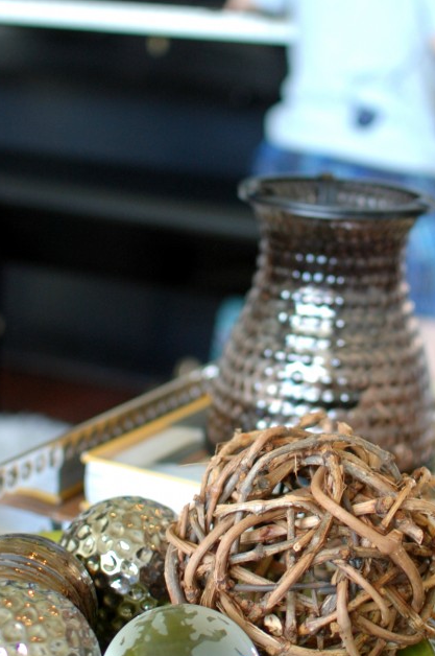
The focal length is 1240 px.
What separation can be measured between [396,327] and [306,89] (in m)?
1.19

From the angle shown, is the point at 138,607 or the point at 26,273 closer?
the point at 138,607

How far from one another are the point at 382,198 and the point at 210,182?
146 cm

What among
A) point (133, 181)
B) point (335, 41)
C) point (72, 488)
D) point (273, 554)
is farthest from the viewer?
point (133, 181)

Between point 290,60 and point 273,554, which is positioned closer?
point 273,554

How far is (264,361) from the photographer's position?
2.79 ft

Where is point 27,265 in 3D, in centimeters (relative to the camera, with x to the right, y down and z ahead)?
(-38, -13, 252)

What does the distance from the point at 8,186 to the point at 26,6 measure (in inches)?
14.7

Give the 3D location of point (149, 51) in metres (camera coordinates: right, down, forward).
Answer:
(-0.12, -0.51, 2.27)

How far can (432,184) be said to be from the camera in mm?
1995

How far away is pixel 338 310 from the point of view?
840mm

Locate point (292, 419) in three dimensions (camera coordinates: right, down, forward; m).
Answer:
(0.05, 0.06, 0.84)

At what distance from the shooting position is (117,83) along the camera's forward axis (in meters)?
2.35

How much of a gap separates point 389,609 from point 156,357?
215cm

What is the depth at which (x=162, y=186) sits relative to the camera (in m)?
2.26

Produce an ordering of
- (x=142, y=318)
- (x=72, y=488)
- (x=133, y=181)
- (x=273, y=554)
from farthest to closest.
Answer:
(x=142, y=318)
(x=133, y=181)
(x=72, y=488)
(x=273, y=554)

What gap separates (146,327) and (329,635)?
7.04ft

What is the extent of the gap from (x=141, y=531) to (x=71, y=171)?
1.75 metres

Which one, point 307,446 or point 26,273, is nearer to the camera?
point 307,446

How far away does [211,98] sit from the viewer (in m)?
2.47

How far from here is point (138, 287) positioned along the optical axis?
8.91ft

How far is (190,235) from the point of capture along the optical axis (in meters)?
2.30

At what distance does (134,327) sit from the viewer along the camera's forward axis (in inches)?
107
